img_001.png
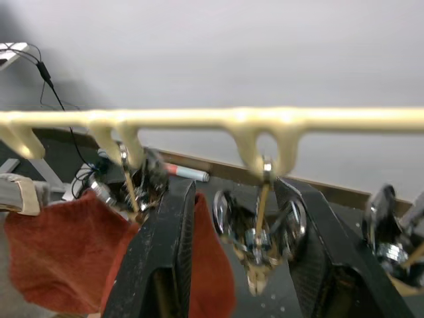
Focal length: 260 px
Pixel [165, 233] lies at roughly 0.065 metres from the camera.
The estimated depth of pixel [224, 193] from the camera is 0.114 metres.
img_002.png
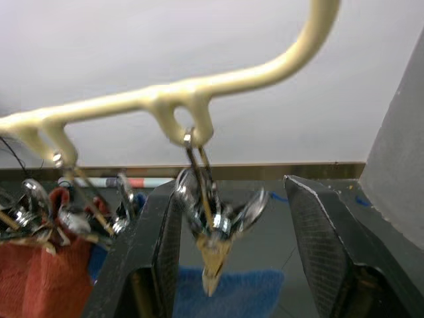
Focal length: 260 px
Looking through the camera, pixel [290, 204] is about 0.099 metres away.
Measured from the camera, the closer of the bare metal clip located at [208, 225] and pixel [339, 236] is pixel [339, 236].
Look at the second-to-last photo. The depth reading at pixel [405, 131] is 0.067 metres.
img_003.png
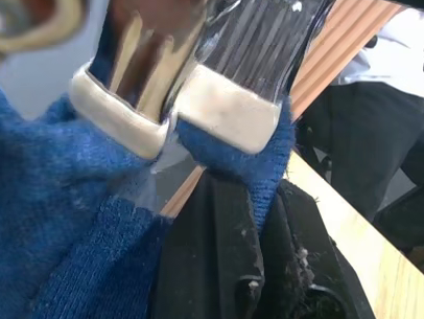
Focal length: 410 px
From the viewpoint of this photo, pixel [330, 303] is 0.063 metres away.
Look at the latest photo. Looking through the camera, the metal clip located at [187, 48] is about 0.070 metres away.
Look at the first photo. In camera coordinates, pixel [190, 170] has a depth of 1.116 metres.
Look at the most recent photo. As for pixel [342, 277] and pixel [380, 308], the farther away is pixel [380, 308].
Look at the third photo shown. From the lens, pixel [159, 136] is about 0.076 metres away.
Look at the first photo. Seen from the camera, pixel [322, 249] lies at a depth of 0.063 metres.
